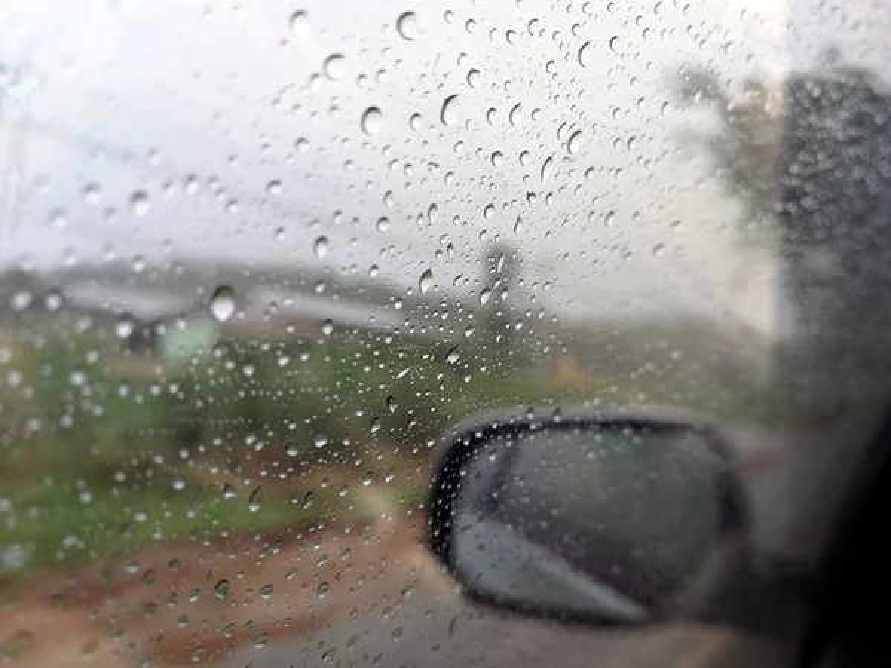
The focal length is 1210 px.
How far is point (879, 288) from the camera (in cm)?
93.1
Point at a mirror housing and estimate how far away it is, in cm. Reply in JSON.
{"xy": [588, 512], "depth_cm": 78.8}
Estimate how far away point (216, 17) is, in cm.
55.8
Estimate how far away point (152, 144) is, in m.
0.54
